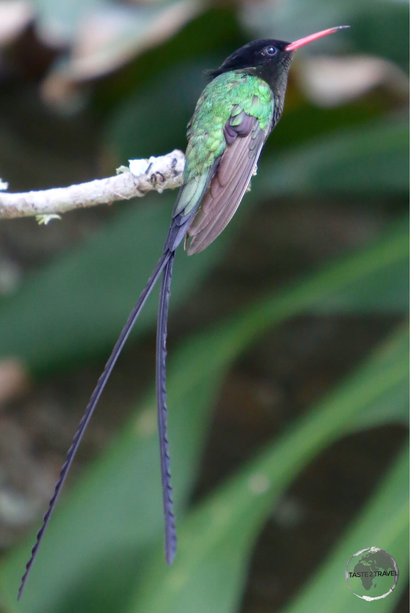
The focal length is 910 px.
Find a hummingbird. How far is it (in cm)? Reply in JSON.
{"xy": [202, 210], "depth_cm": 27.1}
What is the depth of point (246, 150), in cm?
28.5
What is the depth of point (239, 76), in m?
0.311
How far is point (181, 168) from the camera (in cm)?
28.8
